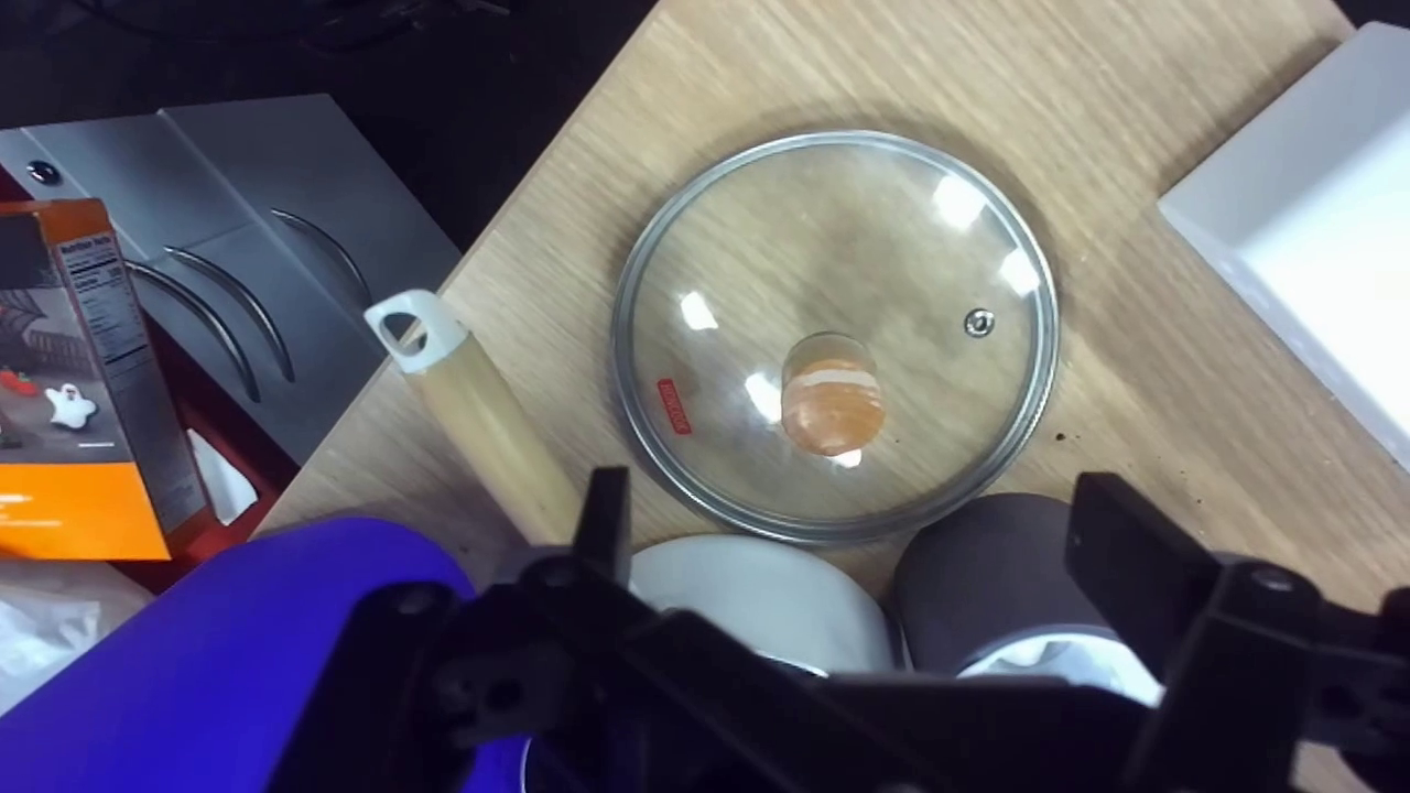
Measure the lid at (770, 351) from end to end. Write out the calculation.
Physical span ≈ 17.7 cm
Opposite edges: (619, 388), (1051, 285)
Span in the image = √((1051 - 619)² + (388 - 285)²) = 444 px
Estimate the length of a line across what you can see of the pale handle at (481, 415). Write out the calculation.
Physical span ≈ 2.4 cm
Opposite edges: (449, 437), (512, 394)
Span in the image = √((512 - 449)² + (437 - 394)²) = 76 px
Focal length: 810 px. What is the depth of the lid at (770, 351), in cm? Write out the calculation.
Distance = focal length · physical span / span in the image = 810 · 17.7 / 444 = 32.3 cm
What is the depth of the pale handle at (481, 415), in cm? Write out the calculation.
Distance = focal length · physical span / span in the image = 810 · 2.4 / 76 = 25.6 cm
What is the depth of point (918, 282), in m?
0.318
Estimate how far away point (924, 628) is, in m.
0.316
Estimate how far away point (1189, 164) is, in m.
0.292
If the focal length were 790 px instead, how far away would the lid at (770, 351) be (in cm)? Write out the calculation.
Distance = focal length · physical span / span in the image = 790 · 17.7 / 444 = 31.5 cm
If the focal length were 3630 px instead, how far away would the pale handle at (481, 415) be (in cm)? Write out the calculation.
Distance = focal length · physical span / span in the image = 3630 · 2.4 / 76 = 114.6 cm
